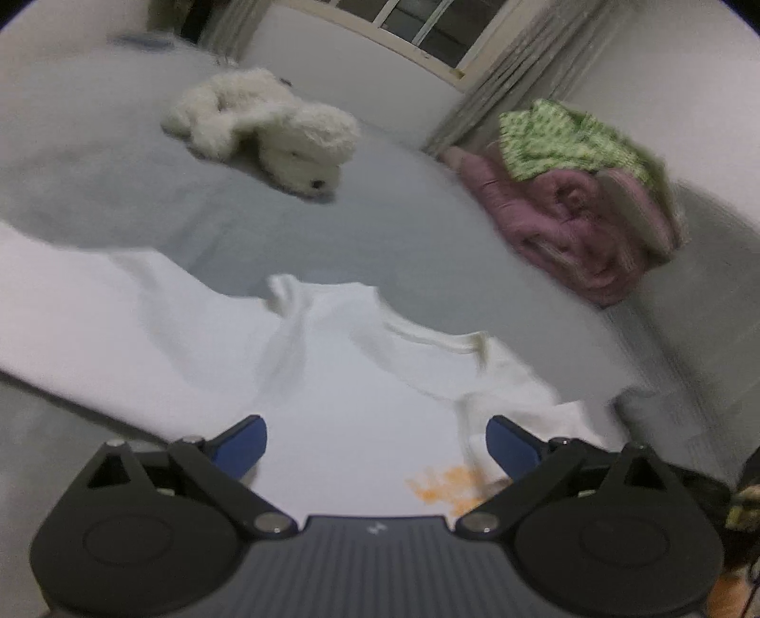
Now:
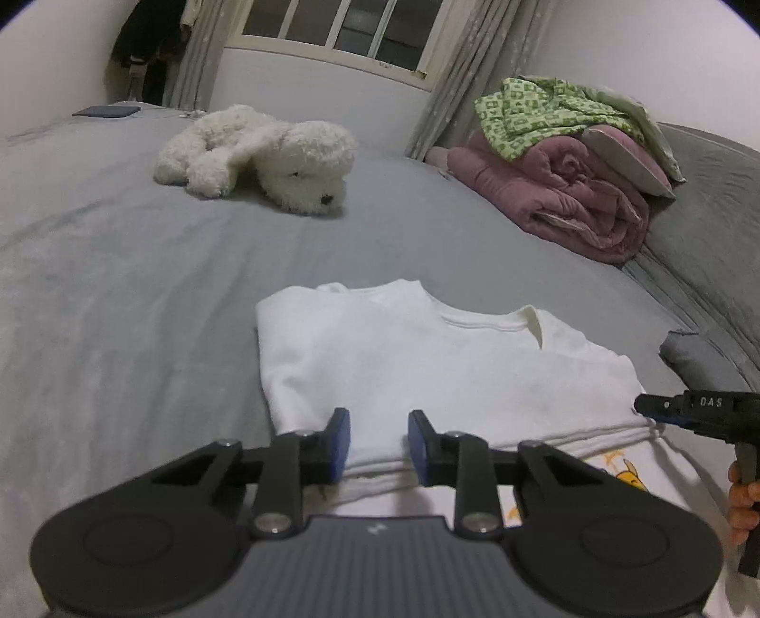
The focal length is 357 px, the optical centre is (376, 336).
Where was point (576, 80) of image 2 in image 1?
[610, 117]
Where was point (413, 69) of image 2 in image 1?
[453, 66]
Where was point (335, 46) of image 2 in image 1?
[383, 25]
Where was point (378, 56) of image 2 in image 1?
[422, 45]
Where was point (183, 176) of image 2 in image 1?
[188, 131]
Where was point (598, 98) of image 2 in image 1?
[623, 142]
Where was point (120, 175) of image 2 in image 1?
[131, 117]
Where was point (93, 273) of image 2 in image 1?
[81, 219]
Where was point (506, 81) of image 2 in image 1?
[537, 102]
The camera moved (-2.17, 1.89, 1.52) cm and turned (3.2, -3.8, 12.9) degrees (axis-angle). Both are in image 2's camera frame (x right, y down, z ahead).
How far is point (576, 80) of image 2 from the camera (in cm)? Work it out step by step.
Same point in image 1: (610, 117)
Lens distortion: too large to triangulate
Depth by eye: about 137.4 cm
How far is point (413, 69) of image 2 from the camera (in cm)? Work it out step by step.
Same point in image 1: (453, 66)
Lens distortion: too large to triangulate
Depth by eye: about 192.6 cm
